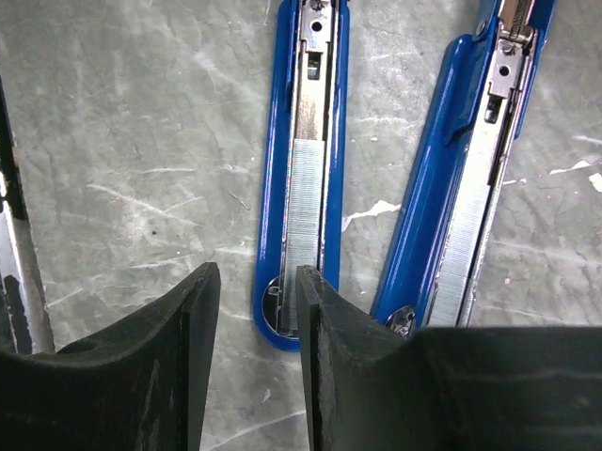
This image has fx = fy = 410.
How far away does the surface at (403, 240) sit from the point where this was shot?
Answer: 0.178 m
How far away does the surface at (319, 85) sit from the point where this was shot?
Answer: 0.157 m
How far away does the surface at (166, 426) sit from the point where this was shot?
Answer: 0.076 m
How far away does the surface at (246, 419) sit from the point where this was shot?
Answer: 0.180 m
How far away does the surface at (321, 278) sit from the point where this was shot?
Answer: 0.126 m
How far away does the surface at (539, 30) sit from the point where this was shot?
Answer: 0.162 m
